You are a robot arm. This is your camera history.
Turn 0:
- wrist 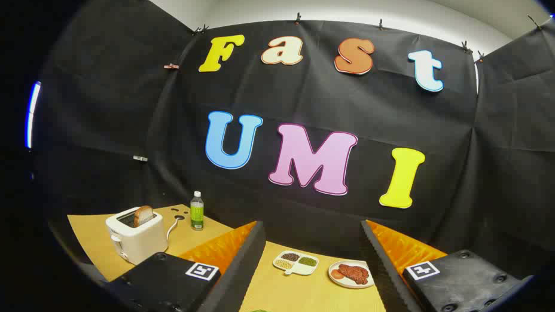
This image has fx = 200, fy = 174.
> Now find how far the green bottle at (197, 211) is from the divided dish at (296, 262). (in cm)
46.8 cm
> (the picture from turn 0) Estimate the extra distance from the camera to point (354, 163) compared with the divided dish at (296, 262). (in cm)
12.8 cm
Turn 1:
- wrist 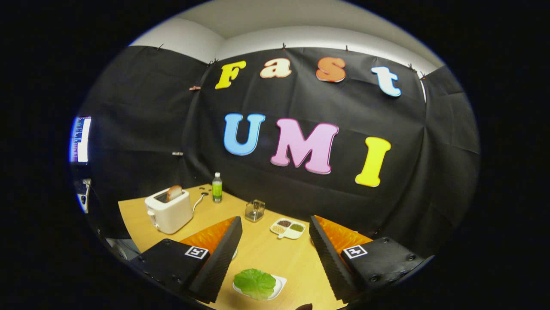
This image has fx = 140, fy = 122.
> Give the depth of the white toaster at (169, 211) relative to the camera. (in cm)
35.9 cm
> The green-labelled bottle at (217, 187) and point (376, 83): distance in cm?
119.0 cm
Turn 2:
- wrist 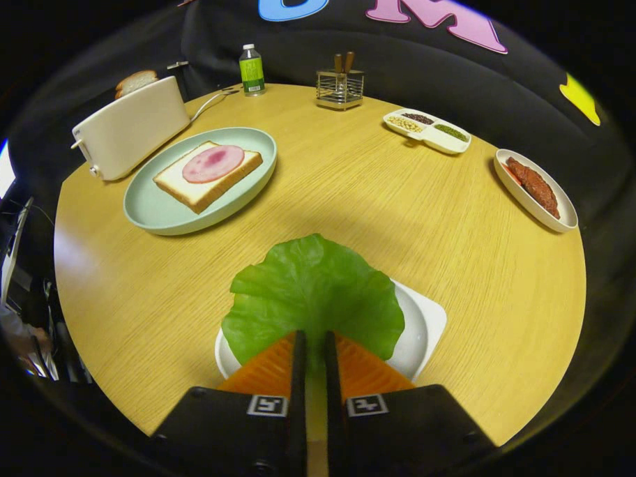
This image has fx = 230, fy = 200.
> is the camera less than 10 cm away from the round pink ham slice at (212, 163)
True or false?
False
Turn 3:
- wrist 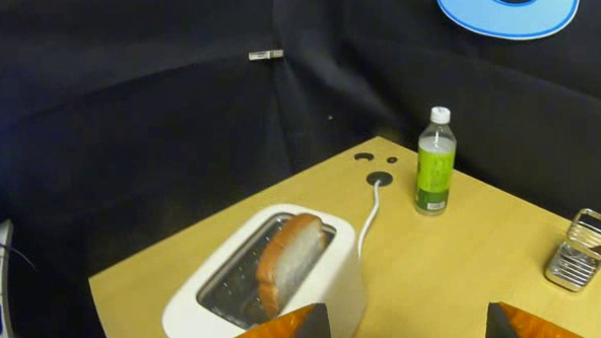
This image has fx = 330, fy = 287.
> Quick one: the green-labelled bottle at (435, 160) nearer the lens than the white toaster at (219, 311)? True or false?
False
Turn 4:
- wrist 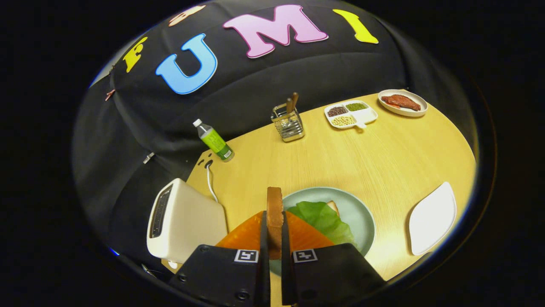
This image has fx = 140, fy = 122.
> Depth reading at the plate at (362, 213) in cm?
18.0 cm
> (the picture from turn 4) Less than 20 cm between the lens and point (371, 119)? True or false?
False
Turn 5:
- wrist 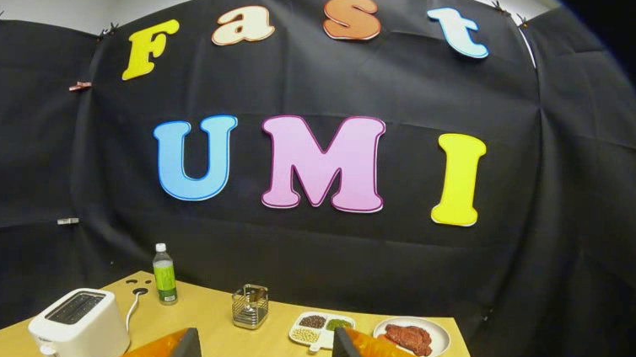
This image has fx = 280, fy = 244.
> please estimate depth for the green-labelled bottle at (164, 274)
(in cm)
63.8 cm
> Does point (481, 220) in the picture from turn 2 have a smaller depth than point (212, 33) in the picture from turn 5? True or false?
True
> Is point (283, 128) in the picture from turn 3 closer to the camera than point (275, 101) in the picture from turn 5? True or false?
False
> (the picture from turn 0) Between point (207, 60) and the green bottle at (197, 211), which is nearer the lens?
The green bottle at (197, 211)
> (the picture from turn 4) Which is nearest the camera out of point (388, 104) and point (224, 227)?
Point (224, 227)
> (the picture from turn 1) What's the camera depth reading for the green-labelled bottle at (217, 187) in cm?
75.4 cm
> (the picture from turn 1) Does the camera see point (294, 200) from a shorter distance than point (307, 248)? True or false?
False
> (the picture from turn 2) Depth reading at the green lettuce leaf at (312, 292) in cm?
15.1 cm
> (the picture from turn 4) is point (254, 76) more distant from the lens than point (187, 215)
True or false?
True
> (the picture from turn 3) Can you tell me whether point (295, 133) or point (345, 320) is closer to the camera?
Point (345, 320)
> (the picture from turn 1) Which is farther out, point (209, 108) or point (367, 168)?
Point (209, 108)
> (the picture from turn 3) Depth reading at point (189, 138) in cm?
92.7 cm
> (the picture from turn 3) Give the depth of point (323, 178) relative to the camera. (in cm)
67.7 cm
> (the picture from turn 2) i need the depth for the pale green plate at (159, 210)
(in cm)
21.5 cm
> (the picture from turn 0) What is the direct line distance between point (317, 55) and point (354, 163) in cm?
60.9 cm
